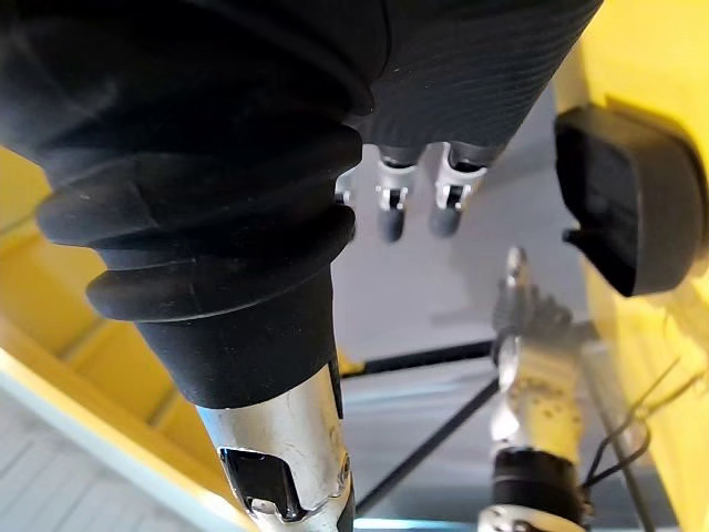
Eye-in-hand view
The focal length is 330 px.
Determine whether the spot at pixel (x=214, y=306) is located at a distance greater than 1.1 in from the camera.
yes

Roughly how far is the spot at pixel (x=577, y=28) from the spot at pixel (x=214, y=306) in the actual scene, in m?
Approximately 0.088 m.

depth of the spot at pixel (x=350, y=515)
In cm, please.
Around 12.9 cm.

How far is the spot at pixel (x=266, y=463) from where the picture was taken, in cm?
That's 9.5 cm.

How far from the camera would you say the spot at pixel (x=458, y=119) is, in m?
Roughly 0.079 m.

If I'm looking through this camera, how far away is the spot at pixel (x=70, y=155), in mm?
Estimated at 50 mm.

